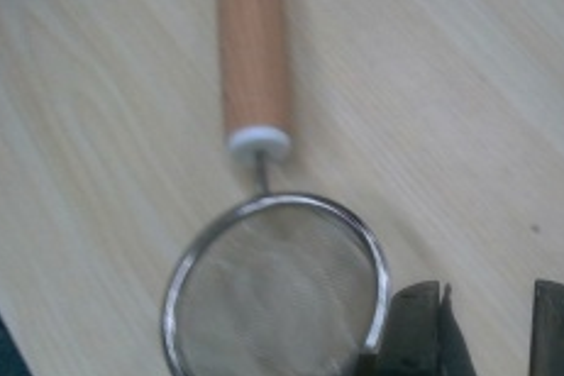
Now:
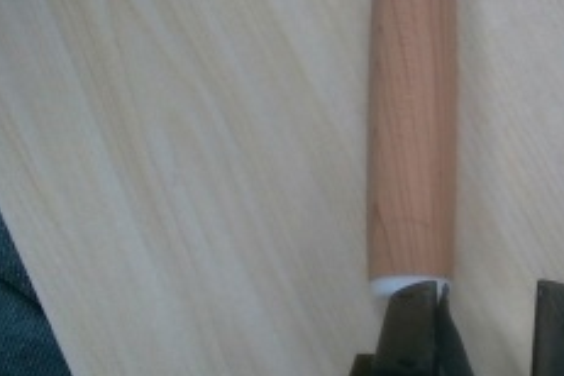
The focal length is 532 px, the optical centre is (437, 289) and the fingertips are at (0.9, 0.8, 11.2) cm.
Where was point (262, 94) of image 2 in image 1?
[146, 63]
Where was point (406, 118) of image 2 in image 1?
[241, 34]
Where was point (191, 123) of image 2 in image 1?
[91, 93]
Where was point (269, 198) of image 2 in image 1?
[156, 133]
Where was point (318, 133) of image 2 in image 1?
[192, 82]
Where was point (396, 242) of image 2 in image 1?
[240, 108]
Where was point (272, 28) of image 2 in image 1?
[150, 18]
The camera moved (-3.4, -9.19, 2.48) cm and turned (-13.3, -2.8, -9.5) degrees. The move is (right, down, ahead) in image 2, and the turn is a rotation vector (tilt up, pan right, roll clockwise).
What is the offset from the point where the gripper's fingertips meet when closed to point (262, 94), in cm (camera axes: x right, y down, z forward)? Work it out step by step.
Same point in image 1: (146, 63)
Lens distortion: small
Without the rotation = (146, 63) rotated by (13.3, 2.8, 9.5) degrees = (195, -145)
Parallax in y = -145 - 94 = -239 px
Pixels from centre = -145 - 289 = -434 px
Depth = (focal length · move down - pixels from centre · move ahead) / parallax = (532 · (-9.19) - (-434) · 2.48) / (-239) = (-4889.08 - (-1076.32)) / (-239) = -3812.76 / (-239) = 16.0 cm
Right of the camera = (x - centre x) · depth / focal length = (262 - 437) · 16.0 / 532 = -5.3 cm
Down from the camera = (y - centre y) · depth / focal length = (94 - 289) · 16.0 / 532 = -5.9 cm
Offset = (right, down, depth) - fingertips = (-5.3, -5.9, 16.0) - (0.9, 0.8, 11.2) = (-6.2, -6.7, 4.8) cm
If I closed now, would that point be between the fingertips? no
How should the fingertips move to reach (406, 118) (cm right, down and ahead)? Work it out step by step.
Same point in image 1: (241, 34)
Lens distortion: small
Without the rotation = (241, 34) rotated by (13.3, 2.8, 9.5) degrees = (303, -167)
Parallax in y = -167 - 118 = -285 px
Pixels from centre = -167 - 289 = -456 px
Depth = (focal length · move down - pixels from centre · move ahead) / parallax = (532 · (-9.19) - (-456) · 2.48) / (-285) = (-4889.08 - (-1130.88)) / (-285) = -3758.2 / (-285) = 13.2 cm
Right of the camera = (x - centre x) · depth / focal length = (406 - 437) · 13.2 / 532 = -0.8 cm
Down from the camera = (y - centre y) · depth / focal length = (118 - 289) · 13.2 / 532 = -4.2 cm
Offset = (right, down, depth) - fingertips = (-0.8, -4.2, 13.2) - (0.9, 0.8, 11.2) = (-1.7, -5.0, 2.0) cm
If I closed now, would that point be between the fingertips? no
